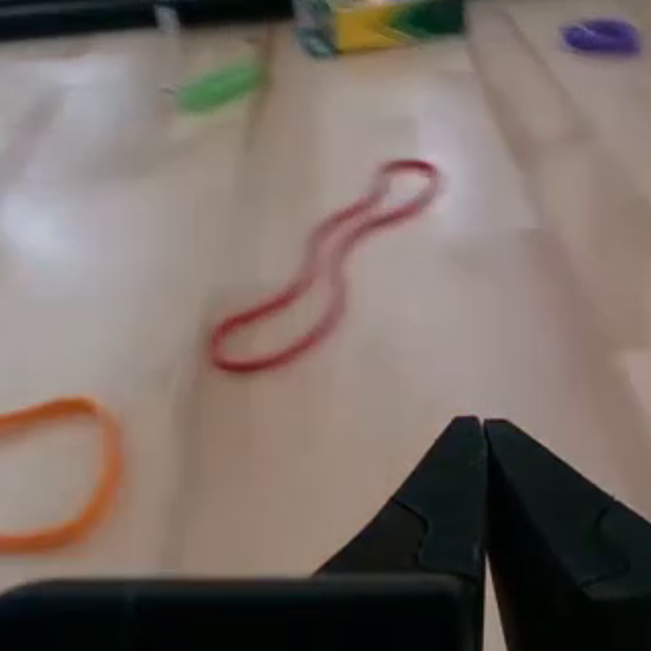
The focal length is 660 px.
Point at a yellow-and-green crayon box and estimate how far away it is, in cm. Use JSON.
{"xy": [384, 13], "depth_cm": 44.7}
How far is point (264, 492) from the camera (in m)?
0.182
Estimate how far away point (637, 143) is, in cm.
32.8
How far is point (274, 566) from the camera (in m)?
0.165
